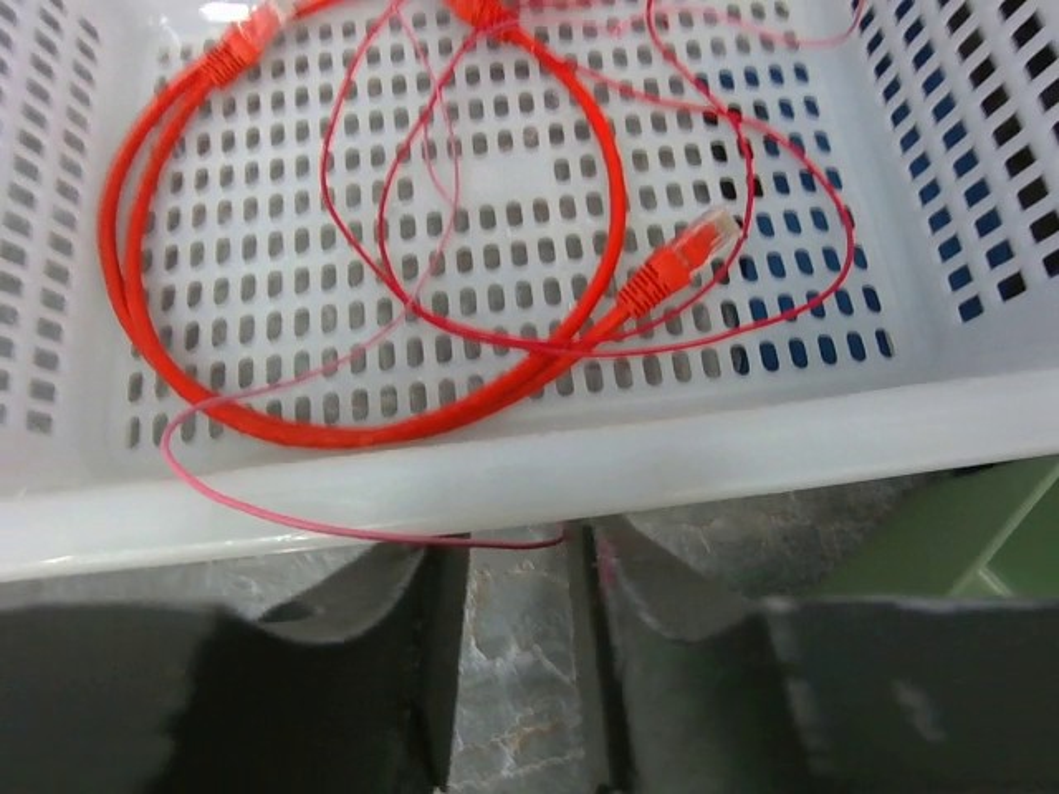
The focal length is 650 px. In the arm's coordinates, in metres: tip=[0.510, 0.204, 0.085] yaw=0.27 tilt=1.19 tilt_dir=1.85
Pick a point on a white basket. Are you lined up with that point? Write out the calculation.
White basket: at (929, 368)
Going straight down, the gripper lands at: (518, 488)
Offset right in the image ≈ 0.129 m
Offset up in the image ≈ 0.045 m
Image right, in the arm's axes = (cos(yaw), sin(yaw)) = (cos(0.27), sin(0.27)) = (0.964, 0.267)
Image up, in the arm's axes = (-sin(yaw), cos(yaw)) = (-0.267, 0.964)
Move = offset right × image right + offset up × image up = 0.129 × (0.964, 0.267) + 0.045 × (-0.267, 0.964) = (0.112, 0.078) m
Target = tip + move = (0.510, 0.204) + (0.112, 0.078) = (0.622, 0.282) m
Length of the move = √(0.112² + 0.078²) = 0.136 m
Lined up (within 0.02 m)? 0.136 ≥ 0.02, so no
